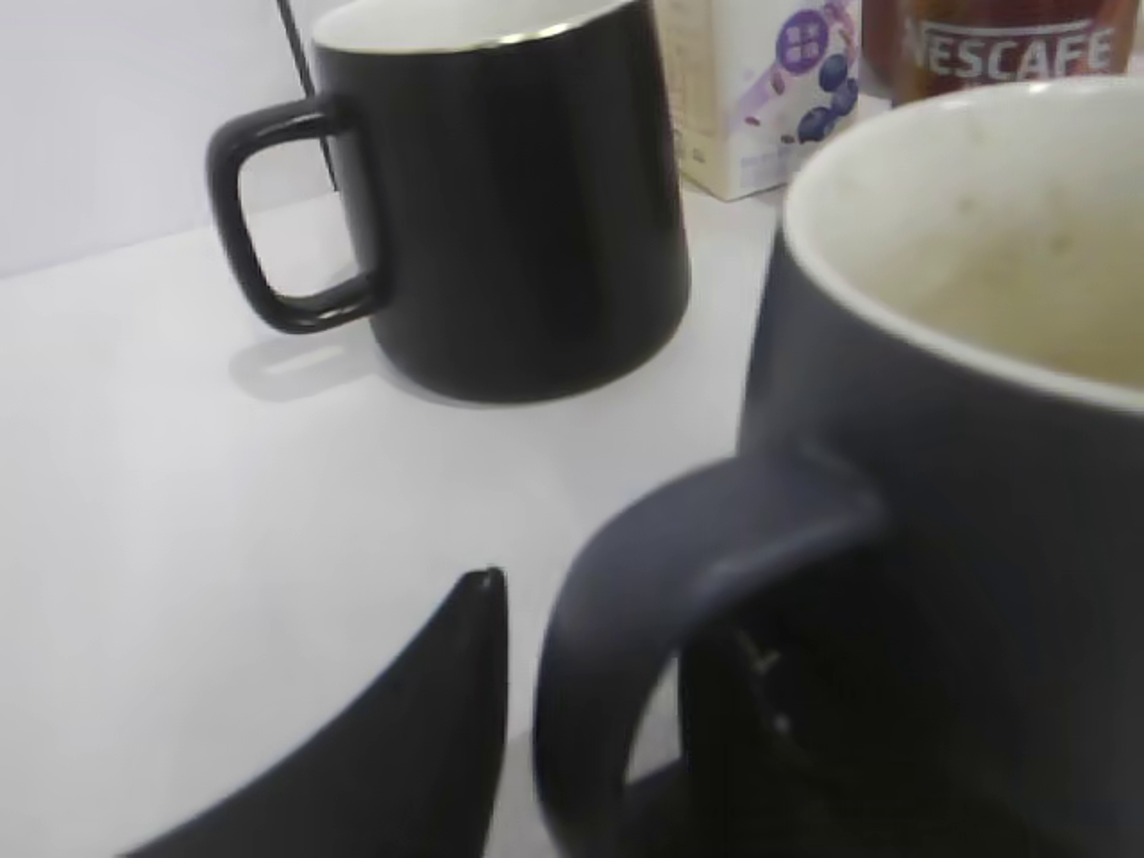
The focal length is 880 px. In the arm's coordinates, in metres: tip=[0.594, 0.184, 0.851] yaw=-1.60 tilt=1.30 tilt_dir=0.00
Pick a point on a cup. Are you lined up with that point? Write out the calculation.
Cup: pixel (497, 133)
Spot straight below the gripper: (606, 758)
Gap right in the picture ≈ -0.016 m
Gap up in the picture ≈ 0.104 m
Picture right, in the arm's axes = (cos(yaw), sin(yaw)) = (cos(-1.60), sin(-1.60)) = (-0.029, -1.000)
Picture up, in the arm's axes = (-sin(yaw), cos(yaw)) = (1.000, -0.029)
Move = gap right × picture right + gap up × picture up = -0.016 × (-0.029, -1.000) + 0.104 × (1.000, -0.029) = (0.104, 0.013) m
Target = tip + move = (0.594, 0.184) + (0.104, 0.013) = (0.698, 0.197) m
Distance to move = √(0.104² + 0.013²) = 0.105 m
Lined up (within 0.02 m)? 0.105 ≥ 0.02, so no
